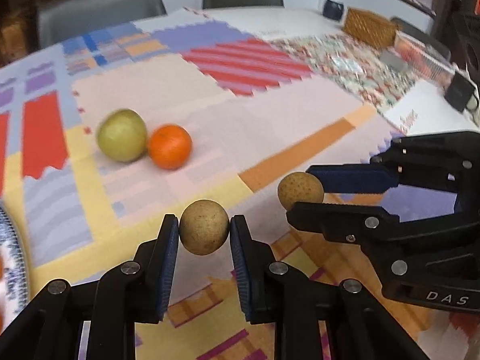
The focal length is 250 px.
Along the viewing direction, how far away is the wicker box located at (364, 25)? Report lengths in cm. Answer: about 58.7 centimeters
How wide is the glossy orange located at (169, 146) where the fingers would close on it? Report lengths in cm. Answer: about 4.0 centimeters
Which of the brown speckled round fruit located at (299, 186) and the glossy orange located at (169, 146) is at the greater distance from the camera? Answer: the glossy orange
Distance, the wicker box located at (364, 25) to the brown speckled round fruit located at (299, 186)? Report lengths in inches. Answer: about 31.0 inches
